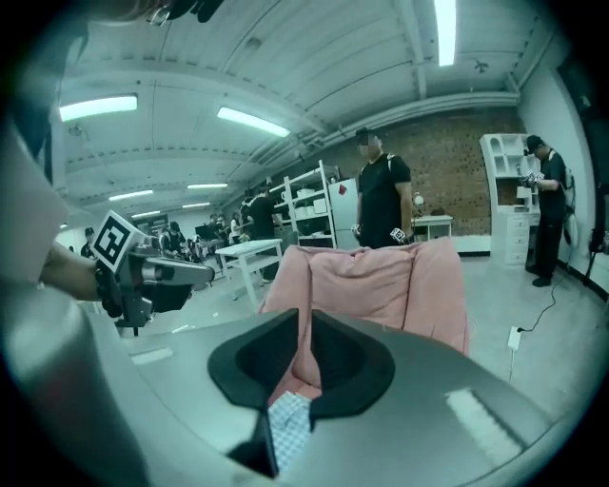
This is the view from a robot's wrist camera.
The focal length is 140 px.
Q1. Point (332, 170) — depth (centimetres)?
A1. about 285.8 cm

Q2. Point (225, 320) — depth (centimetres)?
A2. about 149.1 cm

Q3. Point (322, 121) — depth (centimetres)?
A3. about 239.1 cm

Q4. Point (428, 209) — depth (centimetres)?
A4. about 206.3 cm

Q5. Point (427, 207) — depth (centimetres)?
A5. about 206.6 cm

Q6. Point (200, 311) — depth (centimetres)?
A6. about 169.0 cm

